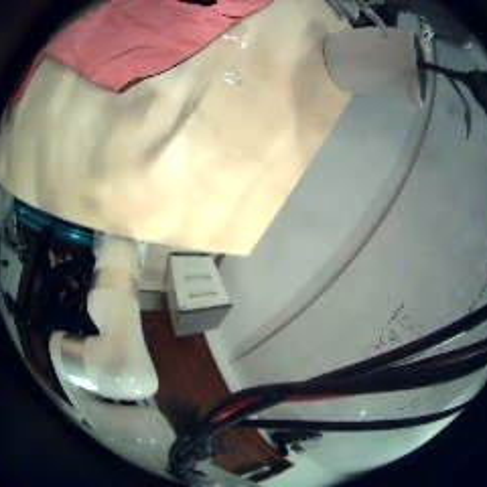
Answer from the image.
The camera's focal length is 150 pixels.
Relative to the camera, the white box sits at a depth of 0.927 metres.
